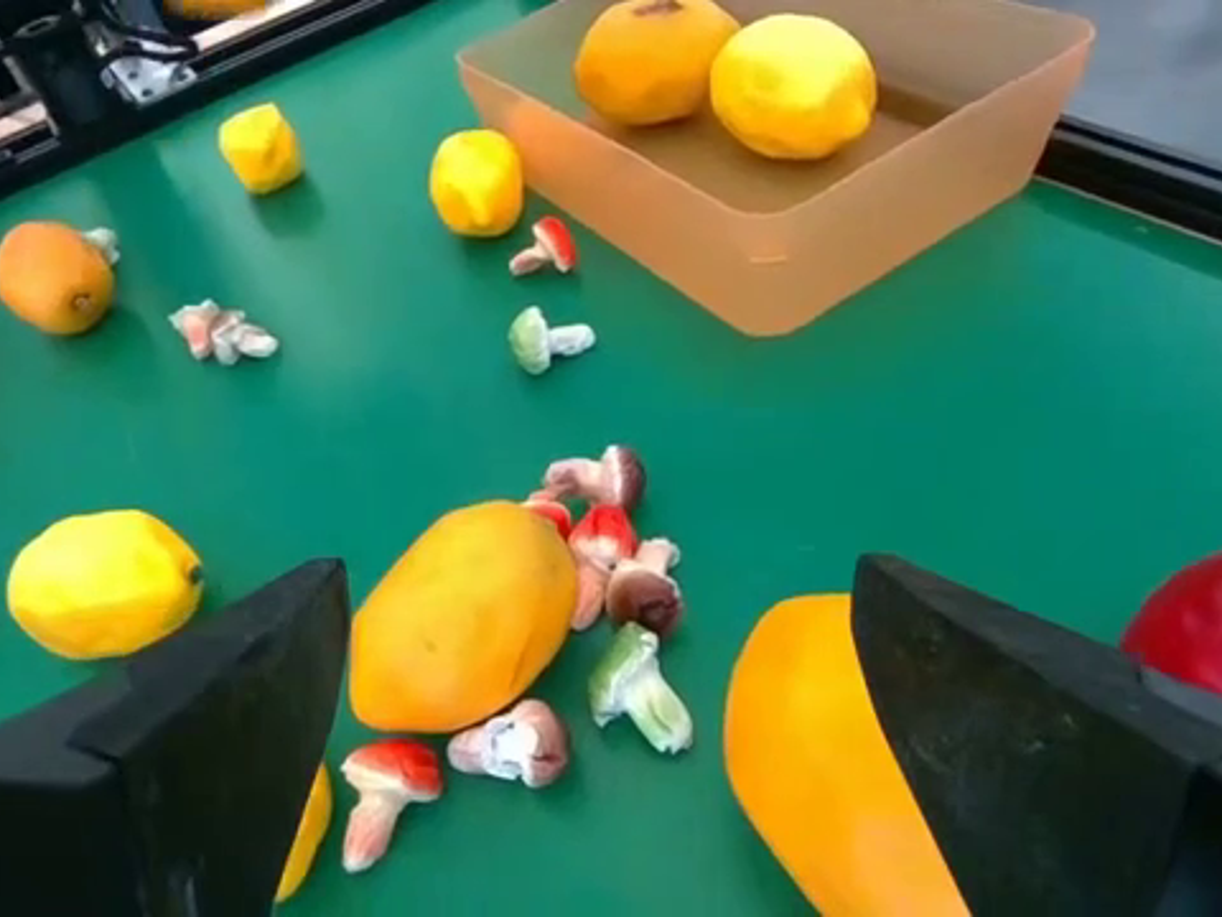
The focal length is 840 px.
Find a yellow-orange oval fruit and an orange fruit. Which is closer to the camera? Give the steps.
Yellow-orange oval fruit: pixel (459, 635), depth ≈ 23.2 cm
Orange fruit: pixel (52, 268), depth ≈ 44.1 cm
Comparison: 23.2 < 44.1
Answer: yellow-orange oval fruit
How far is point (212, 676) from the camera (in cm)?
7.3
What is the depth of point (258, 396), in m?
0.401
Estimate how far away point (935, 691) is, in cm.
8.8
